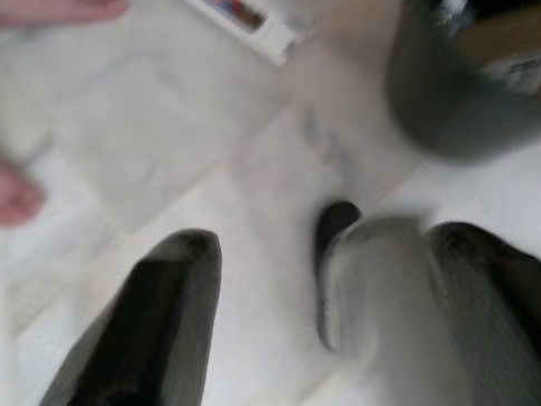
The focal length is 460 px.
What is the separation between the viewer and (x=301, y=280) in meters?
0.63

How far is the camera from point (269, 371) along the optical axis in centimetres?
61.1

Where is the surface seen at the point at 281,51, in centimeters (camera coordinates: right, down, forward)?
(1.7, -22.8, 68.6)

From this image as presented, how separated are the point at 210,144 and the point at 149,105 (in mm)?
111

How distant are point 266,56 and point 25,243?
0.45 metres

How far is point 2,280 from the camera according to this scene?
66.9 centimetres

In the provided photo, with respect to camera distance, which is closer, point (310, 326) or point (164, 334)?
point (164, 334)

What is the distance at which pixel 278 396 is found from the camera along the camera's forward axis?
606mm

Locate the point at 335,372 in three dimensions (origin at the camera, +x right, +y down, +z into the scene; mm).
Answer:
(86, 226, 606)

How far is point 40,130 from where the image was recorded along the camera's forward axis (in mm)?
710

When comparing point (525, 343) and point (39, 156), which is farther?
point (39, 156)

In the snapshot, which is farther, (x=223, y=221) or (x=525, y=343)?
(x=223, y=221)

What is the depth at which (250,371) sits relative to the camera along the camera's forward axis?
0.61 metres

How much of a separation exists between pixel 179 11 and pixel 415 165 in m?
0.43

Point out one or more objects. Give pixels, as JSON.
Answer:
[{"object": "bin", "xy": [456, 108]}]

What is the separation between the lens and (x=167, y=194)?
0.67 m

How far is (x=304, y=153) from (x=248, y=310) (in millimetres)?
234

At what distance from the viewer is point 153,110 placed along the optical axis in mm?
691
